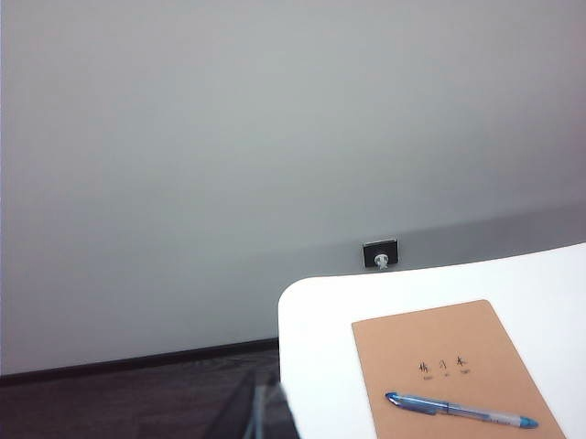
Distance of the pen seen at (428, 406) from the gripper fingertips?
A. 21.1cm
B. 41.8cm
B.
